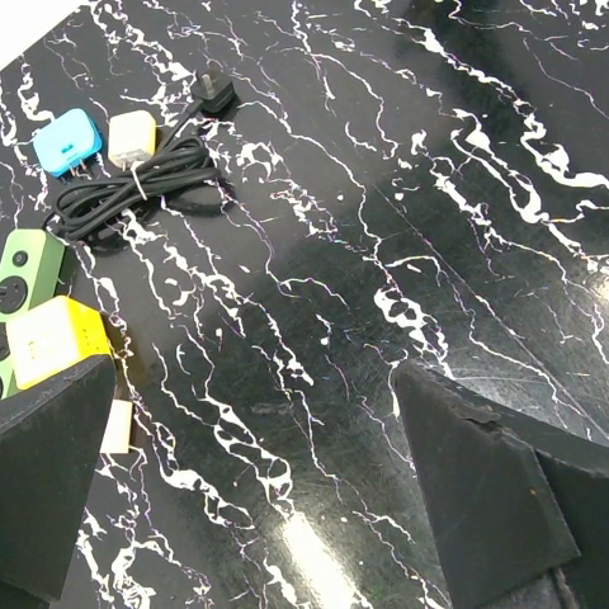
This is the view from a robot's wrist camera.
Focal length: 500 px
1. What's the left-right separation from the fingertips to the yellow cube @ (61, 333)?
Probably 15.8 cm left.
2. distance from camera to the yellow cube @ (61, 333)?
Close to 39.2 cm.
